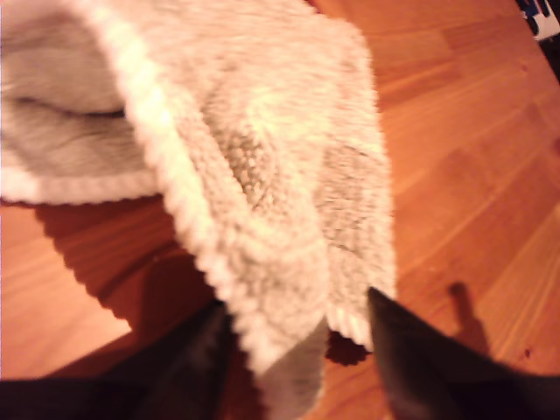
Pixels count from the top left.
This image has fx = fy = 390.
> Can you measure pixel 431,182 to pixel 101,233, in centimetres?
Approximately 20.8 cm.
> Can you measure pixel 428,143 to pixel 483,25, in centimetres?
Approximately 20.6 cm.
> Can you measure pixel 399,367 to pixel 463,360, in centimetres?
Approximately 2.2 cm.
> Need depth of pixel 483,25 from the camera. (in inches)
That's 15.6 in.
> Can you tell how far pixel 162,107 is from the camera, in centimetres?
Depth: 9.8 cm.
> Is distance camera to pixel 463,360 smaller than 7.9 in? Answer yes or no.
Yes.
